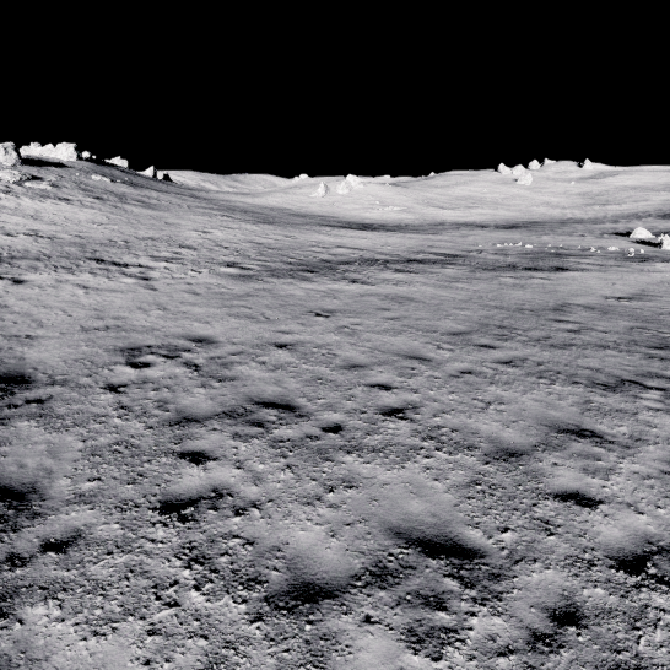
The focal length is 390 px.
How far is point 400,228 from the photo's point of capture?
1745 inches

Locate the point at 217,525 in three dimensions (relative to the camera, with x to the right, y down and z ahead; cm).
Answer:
(-152, 247, 507)

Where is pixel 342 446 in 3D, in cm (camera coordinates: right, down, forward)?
(14, 190, 670)

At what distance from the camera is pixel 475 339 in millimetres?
11581

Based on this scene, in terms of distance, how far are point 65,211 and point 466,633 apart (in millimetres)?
37528

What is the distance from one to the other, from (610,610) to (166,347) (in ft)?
32.9

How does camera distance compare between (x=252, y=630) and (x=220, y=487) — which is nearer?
(x=252, y=630)

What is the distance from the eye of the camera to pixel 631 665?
3.68 meters

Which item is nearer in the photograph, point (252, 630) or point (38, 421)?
point (252, 630)

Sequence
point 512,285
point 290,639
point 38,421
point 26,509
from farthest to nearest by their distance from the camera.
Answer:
point 512,285 > point 38,421 > point 26,509 > point 290,639

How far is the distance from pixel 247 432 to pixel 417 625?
4.04m

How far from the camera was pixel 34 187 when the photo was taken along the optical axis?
3619 centimetres

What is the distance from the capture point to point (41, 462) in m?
6.11

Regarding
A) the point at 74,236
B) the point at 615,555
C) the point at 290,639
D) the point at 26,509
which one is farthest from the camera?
the point at 74,236

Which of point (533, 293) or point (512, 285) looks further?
point (512, 285)

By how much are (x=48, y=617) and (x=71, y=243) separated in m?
24.0

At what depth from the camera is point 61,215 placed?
29.9 meters

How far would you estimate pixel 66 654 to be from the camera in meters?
3.65

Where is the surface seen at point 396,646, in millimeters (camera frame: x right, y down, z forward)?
(605, 3030, 3791)

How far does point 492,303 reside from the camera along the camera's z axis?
1517cm

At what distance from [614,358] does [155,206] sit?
40.3 m

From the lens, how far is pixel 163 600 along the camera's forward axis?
4.15 m

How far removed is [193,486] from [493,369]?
287 inches
